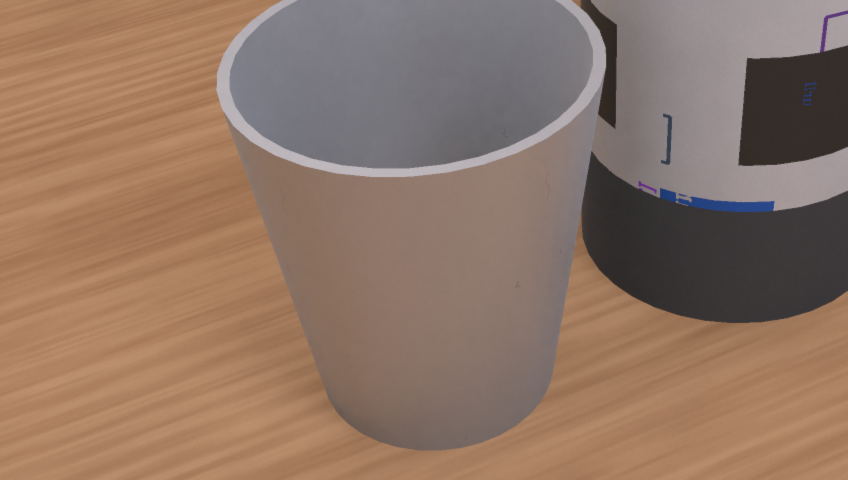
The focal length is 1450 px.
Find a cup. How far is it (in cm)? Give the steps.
Pixel: (427, 248)
Edges: (265, 225), (577, 225)
Apparent size = 577 - 265 = 312 px
True size ≈ 7.5 cm
Distance from the camera = focal length · true size / apparent size = 1450 · 7.5 / 312 = 34.9 cm
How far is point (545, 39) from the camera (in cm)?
36.5
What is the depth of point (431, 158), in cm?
40.2
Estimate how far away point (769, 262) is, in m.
0.394
